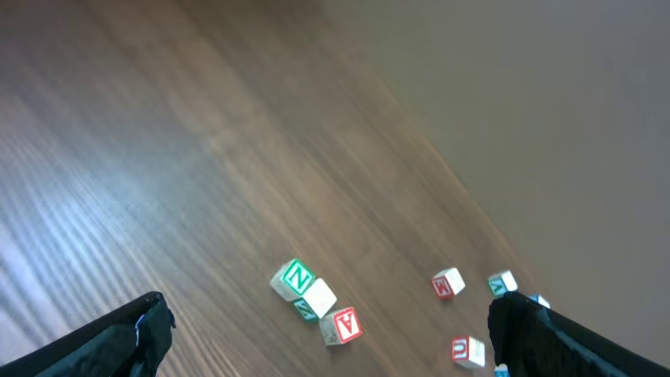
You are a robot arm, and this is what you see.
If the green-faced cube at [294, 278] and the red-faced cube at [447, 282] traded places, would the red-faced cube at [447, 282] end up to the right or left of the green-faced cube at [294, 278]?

Left

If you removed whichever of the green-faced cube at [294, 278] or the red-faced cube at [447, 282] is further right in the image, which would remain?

The green-faced cube

